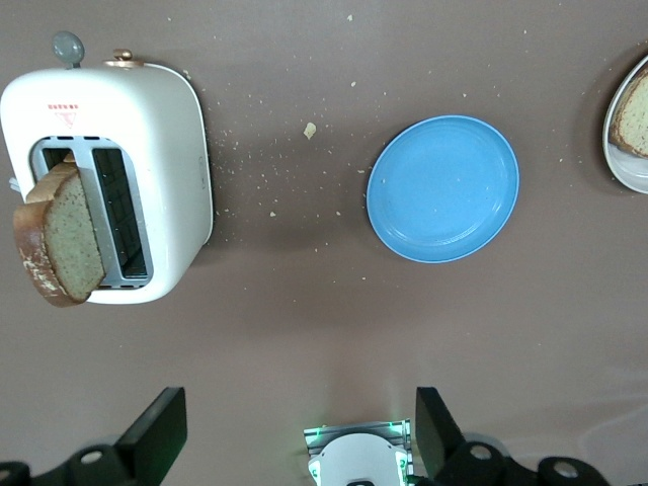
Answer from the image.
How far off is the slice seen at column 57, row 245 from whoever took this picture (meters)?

0.31 m

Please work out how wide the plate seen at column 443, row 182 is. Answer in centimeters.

20 cm

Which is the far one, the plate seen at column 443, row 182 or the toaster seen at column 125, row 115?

the plate

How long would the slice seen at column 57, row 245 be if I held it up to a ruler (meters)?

0.10 m

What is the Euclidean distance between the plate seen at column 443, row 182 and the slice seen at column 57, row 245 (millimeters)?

431 mm

